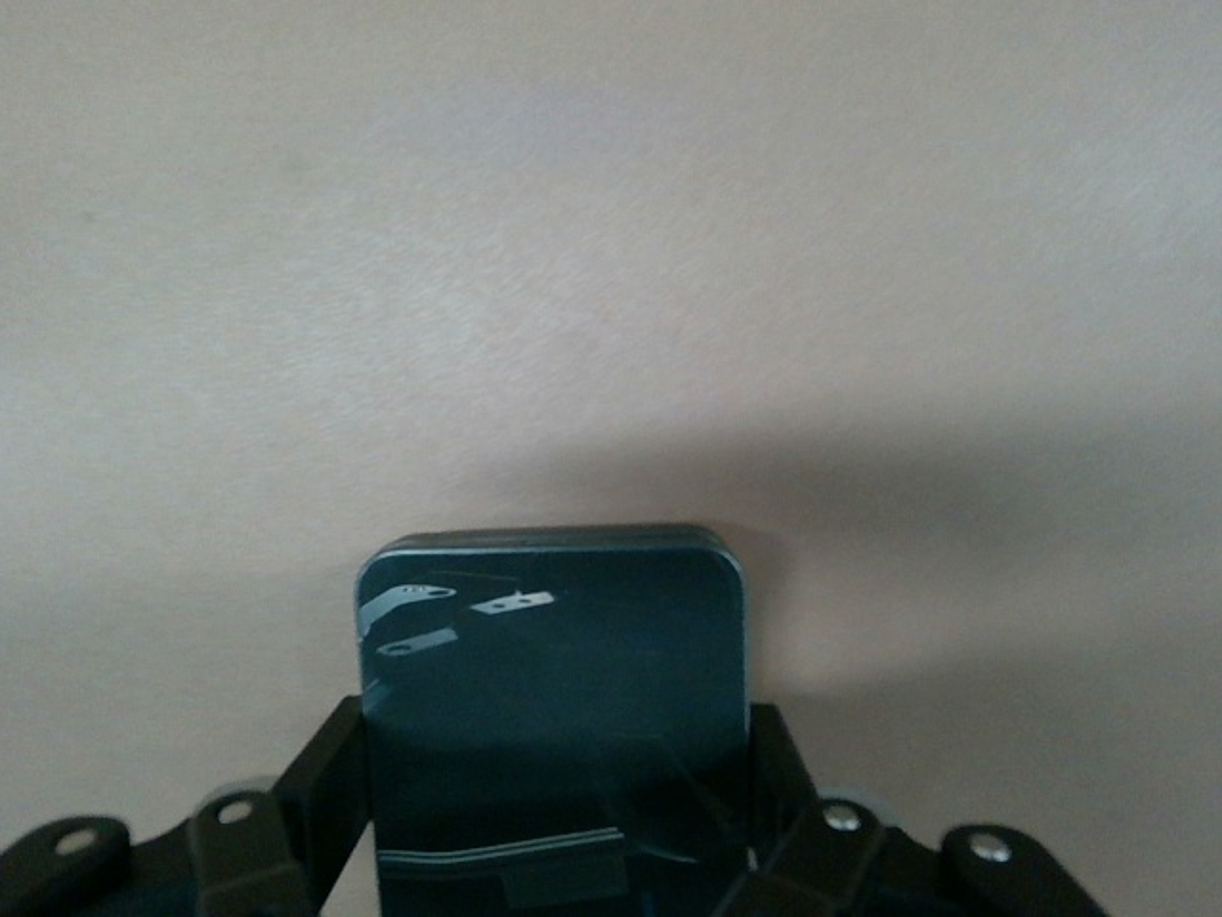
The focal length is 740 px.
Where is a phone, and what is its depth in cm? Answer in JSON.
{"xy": [554, 673], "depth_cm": 13.6}
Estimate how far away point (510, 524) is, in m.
0.16
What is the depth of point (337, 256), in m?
0.16
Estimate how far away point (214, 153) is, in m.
0.16
